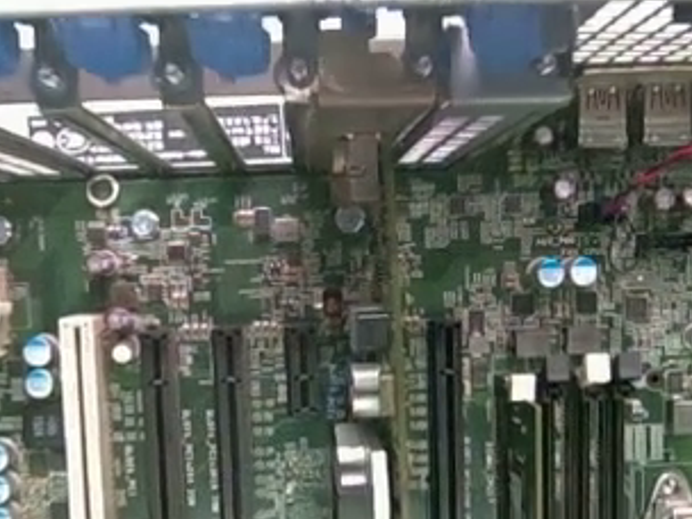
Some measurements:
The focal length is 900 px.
### What's the camera's distance to the green motherboard at (681, 269) (mm)? Roughly is fine.
263 millimetres

### Guess how far the spot at pixel (112, 78) is from the lens. (Unit: mm) Roughly is fine.
143 millimetres

### I need the actual distance from the spot at pixel (413, 506) to the green motherboard at (681, 269), not the on-screen one. (Unit: mm) Roughly is fine.
105 millimetres

### Who's closer to the camera, the spot at pixel (656, 385) or the spot at pixel (365, 383)?
the spot at pixel (365, 383)

